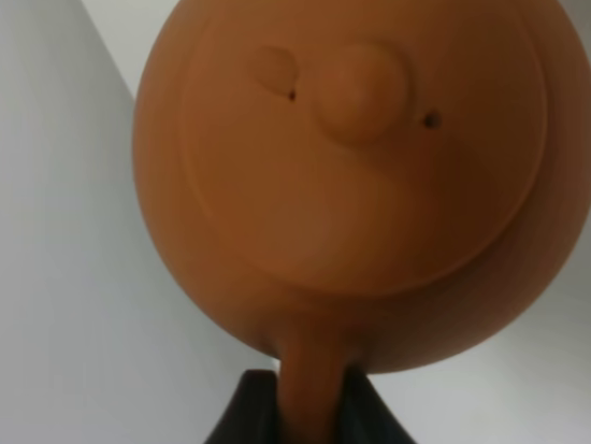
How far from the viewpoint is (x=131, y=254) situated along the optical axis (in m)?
0.448

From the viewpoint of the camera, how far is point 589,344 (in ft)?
0.681

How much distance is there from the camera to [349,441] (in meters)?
0.097

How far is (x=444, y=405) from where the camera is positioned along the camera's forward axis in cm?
26.4

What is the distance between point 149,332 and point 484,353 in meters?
0.264

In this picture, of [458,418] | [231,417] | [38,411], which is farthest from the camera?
[38,411]

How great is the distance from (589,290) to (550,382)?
4.0 centimetres

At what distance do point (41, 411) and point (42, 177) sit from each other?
0.148 m

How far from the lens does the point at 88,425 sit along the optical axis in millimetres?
407

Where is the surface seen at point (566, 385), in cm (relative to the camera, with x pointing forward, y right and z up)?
(21.8, 9.0, -5.4)

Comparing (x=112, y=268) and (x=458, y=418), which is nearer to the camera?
(x=458, y=418)

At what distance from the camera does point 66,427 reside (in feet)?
1.315

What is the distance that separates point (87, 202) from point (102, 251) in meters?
0.034

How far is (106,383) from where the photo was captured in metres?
0.421

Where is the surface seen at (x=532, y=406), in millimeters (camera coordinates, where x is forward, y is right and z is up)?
(230, 83, -65)

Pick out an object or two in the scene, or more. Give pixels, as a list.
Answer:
- brown teapot [364,158]

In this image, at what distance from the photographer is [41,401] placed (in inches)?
15.71

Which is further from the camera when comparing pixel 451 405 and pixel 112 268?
pixel 112 268
